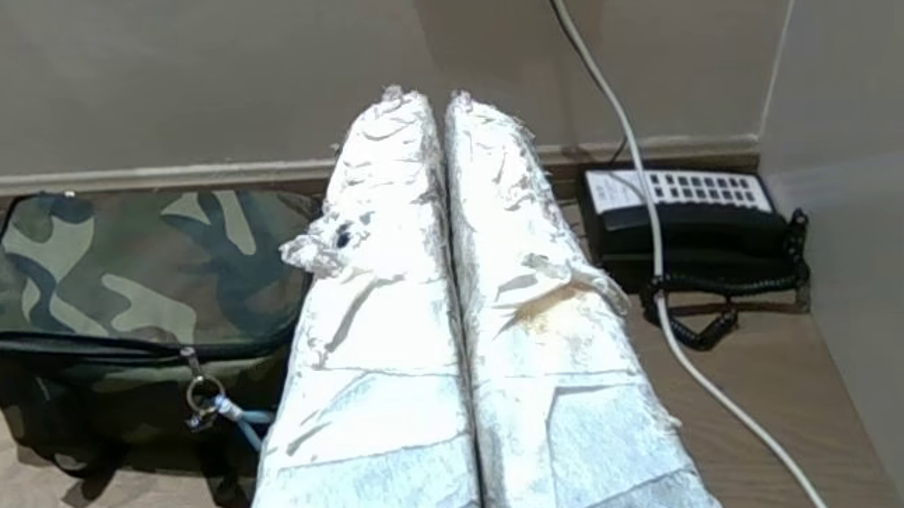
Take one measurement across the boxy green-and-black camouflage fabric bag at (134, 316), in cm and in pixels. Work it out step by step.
True size: about 23.5 cm
Opposite edges: (134, 192), (134, 444)
Size in pixels = 444 - 192 = 252 px
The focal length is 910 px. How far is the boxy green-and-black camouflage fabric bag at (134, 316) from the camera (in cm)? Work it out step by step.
Distance from the camera = focal length * true size / size in pixels = 910 * 23.5 / 252 = 84.9 cm
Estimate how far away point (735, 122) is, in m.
1.03
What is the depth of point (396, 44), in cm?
96.5
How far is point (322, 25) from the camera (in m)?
0.95
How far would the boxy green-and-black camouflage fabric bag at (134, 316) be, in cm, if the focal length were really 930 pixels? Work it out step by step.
Distance from the camera = focal length * true size / size in pixels = 930 * 23.5 / 252 = 86.7 cm
